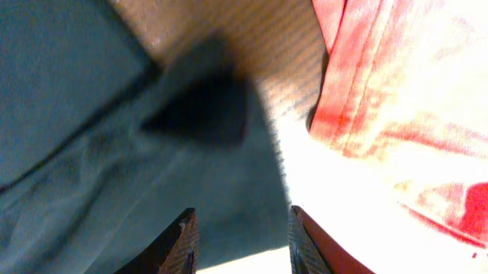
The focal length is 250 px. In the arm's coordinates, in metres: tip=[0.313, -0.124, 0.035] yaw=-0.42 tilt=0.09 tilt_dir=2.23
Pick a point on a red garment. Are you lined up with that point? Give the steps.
Red garment: pixel (400, 117)
Going straight down, the gripper lands at: (248, 166)
Offset right in the image ≈ 0.069 m
Offset up in the image ≈ 0.033 m
Image right, in the arm's axes = (cos(yaw), sin(yaw)) = (cos(-0.42), sin(-0.42)) = (0.913, -0.408)
Image up, in the arm's axes = (-sin(yaw), cos(yaw)) = (0.408, 0.913)
Move = offset right · image right + offset up · image up = 0.069 · (0.913, -0.408) + 0.033 · (0.408, 0.913) = (0.076, 0.002) m
Goal = tip + move = (0.313, -0.124) + (0.076, 0.002) = (0.389, -0.122) m
Length of the move = √(0.076² + 0.002²) = 0.076 m
Lined up (within 0.02 m)? 0.076 ≥ 0.02, so no
